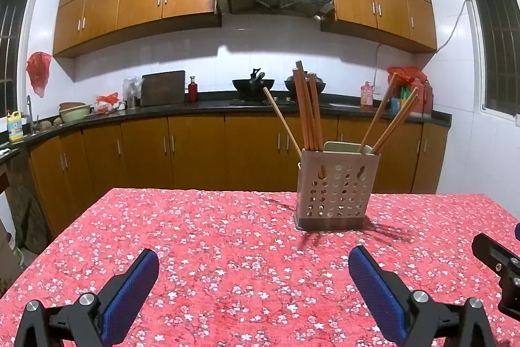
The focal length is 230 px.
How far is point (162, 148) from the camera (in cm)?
145.5
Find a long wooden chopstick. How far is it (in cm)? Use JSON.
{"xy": [405, 111], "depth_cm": 27.5}
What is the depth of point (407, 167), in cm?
157.6
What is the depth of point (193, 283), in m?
0.269
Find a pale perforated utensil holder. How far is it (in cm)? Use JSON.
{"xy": [335, 179], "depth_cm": 34.9}
